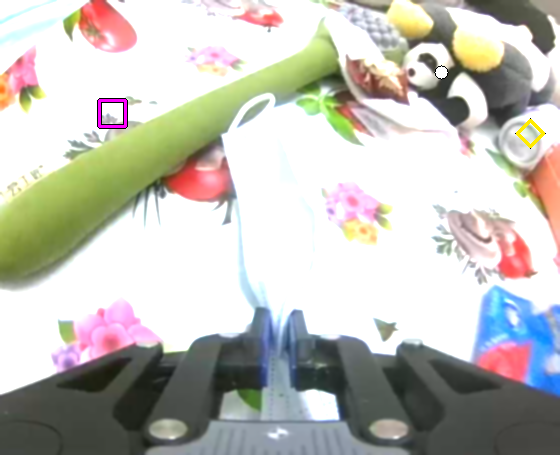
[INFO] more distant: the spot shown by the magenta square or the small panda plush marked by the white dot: The small panda plush marked by the white dot.
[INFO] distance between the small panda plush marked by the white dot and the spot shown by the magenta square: 12.3 in.
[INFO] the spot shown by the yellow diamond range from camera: 13.5 in.
